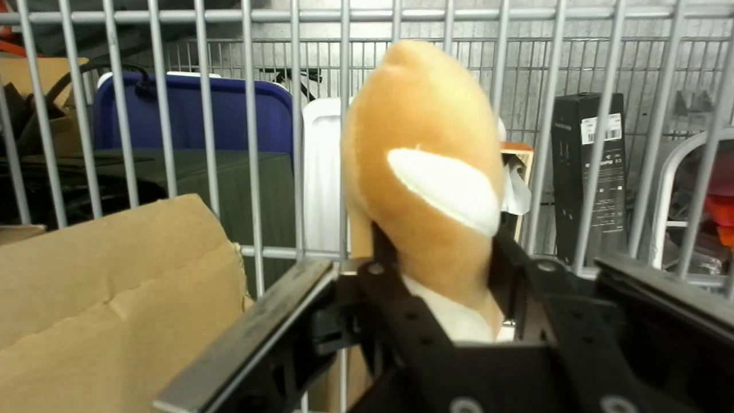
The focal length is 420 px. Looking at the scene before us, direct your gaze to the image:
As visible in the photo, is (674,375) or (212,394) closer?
(212,394)

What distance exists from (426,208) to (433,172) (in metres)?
0.012

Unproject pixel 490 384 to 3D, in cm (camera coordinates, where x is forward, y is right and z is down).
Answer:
(8.4, 2.4, 3.5)

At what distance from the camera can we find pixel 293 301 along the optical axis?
11.4cm

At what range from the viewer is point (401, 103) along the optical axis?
136mm

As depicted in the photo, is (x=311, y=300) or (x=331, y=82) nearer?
(x=311, y=300)

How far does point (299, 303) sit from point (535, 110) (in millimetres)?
778

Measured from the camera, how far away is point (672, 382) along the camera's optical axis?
0.382 ft

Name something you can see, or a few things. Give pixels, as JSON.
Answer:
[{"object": "white barcode label", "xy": [615, 128]}, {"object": "black box", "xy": [567, 189]}, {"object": "wire counter", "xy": [321, 16]}]

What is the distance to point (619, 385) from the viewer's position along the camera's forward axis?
0.074 m

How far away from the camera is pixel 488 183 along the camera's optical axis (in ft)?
0.455

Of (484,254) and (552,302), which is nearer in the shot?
(552,302)

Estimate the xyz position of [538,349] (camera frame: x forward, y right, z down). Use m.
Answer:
(0.097, 0.039, 0.032)

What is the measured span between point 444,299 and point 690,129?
2.736 feet

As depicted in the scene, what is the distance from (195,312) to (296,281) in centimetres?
8.5

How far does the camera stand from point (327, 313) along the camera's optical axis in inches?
4.27

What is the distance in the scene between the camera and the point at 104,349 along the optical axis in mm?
150

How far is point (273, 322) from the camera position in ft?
0.343
